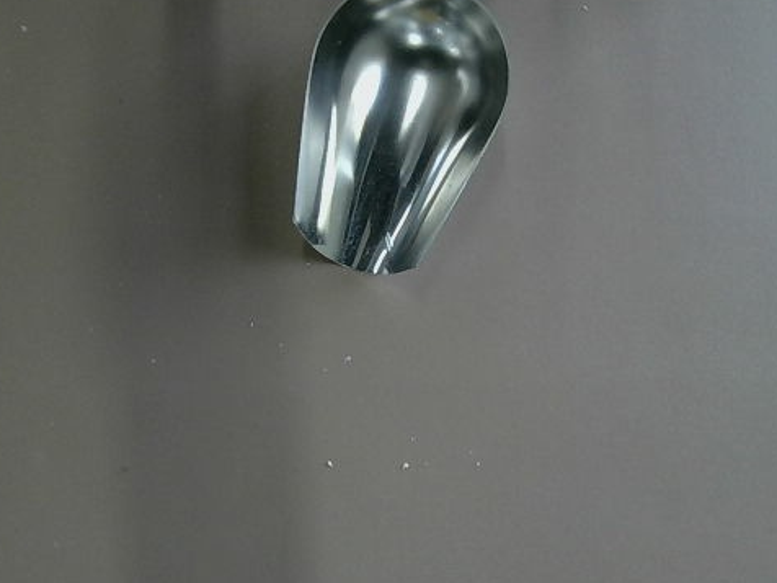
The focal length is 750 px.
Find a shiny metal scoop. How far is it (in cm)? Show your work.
Position in the image: (395, 141)
Opposite edges: (312, 56), (506, 82)
Apparent size = √((506 − 312)² + (82 − 56)²) = 196 px
Real size ≈ 9.5 cm
Distance = focal length × real size / apparent size = 750 × 9.5 / 196 = 36.4 cm
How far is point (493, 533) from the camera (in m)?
0.394
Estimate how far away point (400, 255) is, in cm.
38.3
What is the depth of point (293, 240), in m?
0.400
